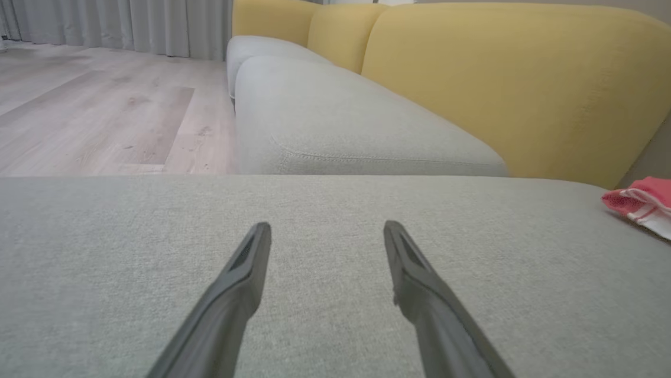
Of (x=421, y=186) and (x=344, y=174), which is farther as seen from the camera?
(x=344, y=174)

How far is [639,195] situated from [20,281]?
573 mm

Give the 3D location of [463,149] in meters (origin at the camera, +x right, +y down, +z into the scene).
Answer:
(0.266, -0.082, 0.620)

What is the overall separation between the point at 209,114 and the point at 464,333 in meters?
1.698

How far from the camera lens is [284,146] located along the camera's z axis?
500 millimetres

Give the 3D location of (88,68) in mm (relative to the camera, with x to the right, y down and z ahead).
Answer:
(-1738, -852, 1976)

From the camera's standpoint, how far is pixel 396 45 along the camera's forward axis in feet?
4.005

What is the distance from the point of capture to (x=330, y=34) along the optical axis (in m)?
1.940

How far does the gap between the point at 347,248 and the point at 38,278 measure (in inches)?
7.15

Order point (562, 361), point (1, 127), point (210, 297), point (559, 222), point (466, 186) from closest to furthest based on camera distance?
point (210, 297)
point (562, 361)
point (559, 222)
point (466, 186)
point (1, 127)

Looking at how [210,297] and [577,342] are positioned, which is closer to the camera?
[210,297]

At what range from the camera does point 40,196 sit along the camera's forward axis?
8.30 inches

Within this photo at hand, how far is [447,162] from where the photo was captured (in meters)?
0.580

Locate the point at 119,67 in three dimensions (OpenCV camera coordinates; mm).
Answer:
(-1659, -938, 2175)

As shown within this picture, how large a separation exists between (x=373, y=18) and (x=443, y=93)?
764 millimetres

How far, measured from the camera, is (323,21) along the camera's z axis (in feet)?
6.882

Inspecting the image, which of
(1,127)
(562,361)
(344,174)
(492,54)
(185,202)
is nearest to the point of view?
(562,361)

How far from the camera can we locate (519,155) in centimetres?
69.3

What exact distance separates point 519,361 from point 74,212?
301 mm

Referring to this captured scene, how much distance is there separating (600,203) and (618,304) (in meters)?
0.275

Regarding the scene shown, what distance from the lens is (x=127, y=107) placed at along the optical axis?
4.710ft

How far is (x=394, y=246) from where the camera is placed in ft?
0.312

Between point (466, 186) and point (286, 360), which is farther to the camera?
point (466, 186)
